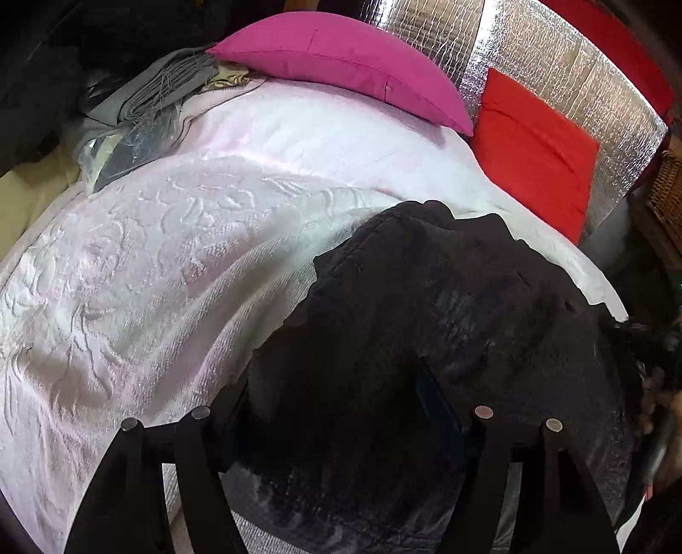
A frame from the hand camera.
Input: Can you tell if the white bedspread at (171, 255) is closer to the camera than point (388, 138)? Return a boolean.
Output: true
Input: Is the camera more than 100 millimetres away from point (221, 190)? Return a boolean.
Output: true
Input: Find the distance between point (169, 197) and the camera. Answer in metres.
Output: Estimated at 0.258 metres.
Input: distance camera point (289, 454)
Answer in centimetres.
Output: That's 8.9 centimetres.
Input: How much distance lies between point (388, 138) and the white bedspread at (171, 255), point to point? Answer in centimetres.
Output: Somewhere around 31.8 centimetres.
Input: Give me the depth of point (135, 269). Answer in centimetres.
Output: It's 18.7 centimetres away.
